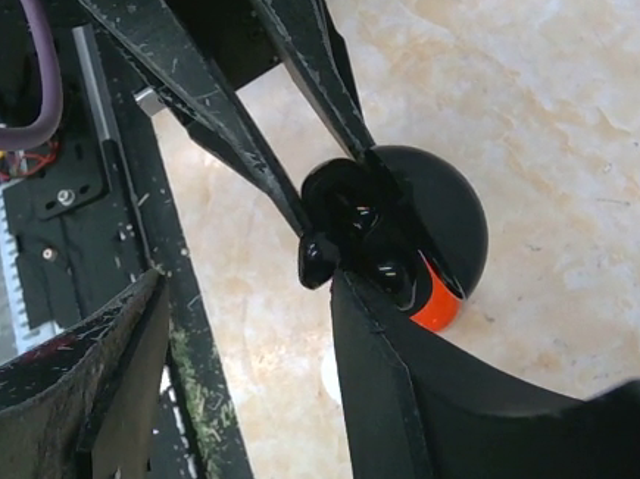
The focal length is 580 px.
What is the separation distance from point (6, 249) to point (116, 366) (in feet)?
1.492

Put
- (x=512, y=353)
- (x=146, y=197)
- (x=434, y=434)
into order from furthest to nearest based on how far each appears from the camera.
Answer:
1. (x=146, y=197)
2. (x=512, y=353)
3. (x=434, y=434)

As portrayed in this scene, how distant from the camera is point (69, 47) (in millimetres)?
494

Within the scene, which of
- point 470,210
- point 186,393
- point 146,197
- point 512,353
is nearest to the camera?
point 470,210

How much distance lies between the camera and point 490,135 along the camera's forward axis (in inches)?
15.82

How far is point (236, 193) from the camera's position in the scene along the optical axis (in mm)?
441

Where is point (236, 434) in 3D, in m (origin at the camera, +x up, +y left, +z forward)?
(-0.140, 0.061, 0.421)

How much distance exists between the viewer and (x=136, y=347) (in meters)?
0.104

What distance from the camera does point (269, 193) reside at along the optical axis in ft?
0.533

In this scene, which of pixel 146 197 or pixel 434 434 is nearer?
pixel 434 434

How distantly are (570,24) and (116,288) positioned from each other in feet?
1.265

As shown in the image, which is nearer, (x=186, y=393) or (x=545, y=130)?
(x=545, y=130)

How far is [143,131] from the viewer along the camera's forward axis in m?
0.480

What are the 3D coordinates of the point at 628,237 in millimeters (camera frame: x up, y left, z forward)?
(2, -190, 373)

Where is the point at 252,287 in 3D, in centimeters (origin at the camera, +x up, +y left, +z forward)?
(-3.5, 5.0, 42.6)

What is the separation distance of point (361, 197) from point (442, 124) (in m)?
0.278

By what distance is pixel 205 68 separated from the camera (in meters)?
0.153

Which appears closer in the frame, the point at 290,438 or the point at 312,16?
the point at 312,16

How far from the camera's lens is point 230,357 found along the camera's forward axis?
16.61 inches

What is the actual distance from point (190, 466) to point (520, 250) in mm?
273

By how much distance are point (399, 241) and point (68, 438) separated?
100 millimetres

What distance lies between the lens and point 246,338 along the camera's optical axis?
422 millimetres

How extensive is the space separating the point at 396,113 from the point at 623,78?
0.482ft
